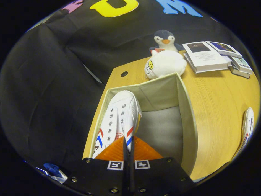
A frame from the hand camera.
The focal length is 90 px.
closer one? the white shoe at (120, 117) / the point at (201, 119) the white shoe at (120, 117)
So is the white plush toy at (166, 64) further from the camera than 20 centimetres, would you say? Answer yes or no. yes
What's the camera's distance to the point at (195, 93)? 28.7 centimetres
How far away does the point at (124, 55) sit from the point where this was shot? 71.6 centimetres
